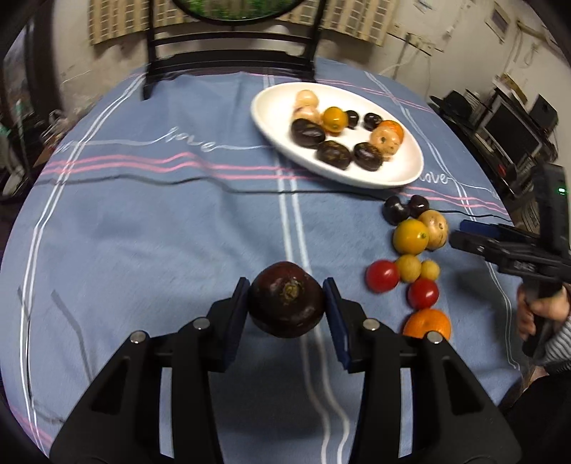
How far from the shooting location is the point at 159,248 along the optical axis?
0.164 meters

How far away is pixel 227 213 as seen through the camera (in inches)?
7.71

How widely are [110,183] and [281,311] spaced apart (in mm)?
230

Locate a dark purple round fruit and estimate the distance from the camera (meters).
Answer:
[286, 299], 0.103 meters

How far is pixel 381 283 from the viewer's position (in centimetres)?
16.6

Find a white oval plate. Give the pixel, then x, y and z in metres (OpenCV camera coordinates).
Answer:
[271, 118], at (-0.019, -0.149, 0.277)

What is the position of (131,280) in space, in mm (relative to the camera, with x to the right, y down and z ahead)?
(-126, 44, 144)

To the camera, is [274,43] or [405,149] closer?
[405,149]

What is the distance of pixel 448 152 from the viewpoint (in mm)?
355

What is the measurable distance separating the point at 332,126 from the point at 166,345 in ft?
0.976

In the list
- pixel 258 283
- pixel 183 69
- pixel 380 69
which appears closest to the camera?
pixel 258 283

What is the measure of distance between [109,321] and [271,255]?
0.500 ft

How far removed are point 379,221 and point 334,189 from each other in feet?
0.204

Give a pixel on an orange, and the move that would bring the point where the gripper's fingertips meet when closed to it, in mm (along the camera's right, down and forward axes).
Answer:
(426, 324), offset (117, 46, 9)

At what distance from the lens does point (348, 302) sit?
0.304ft

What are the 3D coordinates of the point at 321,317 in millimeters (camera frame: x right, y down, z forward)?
(19, 48, 108)

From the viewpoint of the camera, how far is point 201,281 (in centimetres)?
16.0

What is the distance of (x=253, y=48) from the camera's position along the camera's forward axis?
2.642 ft

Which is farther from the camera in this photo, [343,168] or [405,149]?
[405,149]

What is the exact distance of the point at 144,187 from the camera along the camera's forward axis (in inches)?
7.55
